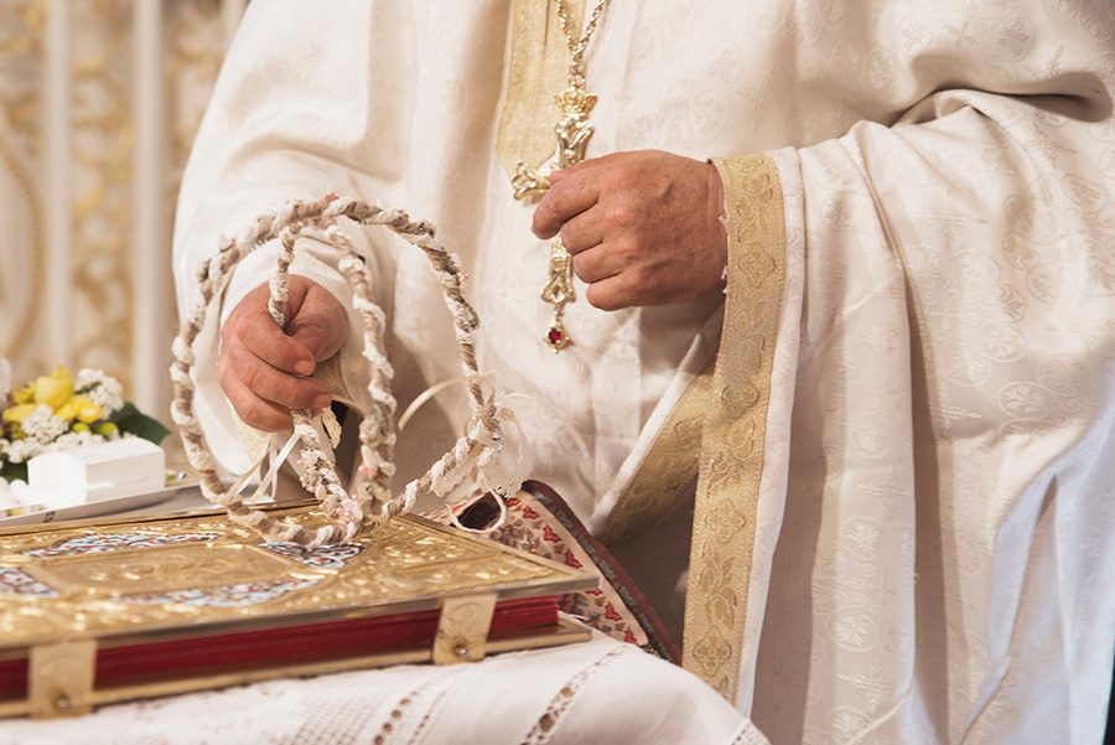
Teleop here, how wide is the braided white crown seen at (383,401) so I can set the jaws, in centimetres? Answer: About 15.5 centimetres
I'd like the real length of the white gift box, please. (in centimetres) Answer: About 9.6 centimetres
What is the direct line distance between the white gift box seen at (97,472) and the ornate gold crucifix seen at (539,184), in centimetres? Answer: About 36.8 centimetres
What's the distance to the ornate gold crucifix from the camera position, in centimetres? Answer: About 108.7 centimetres
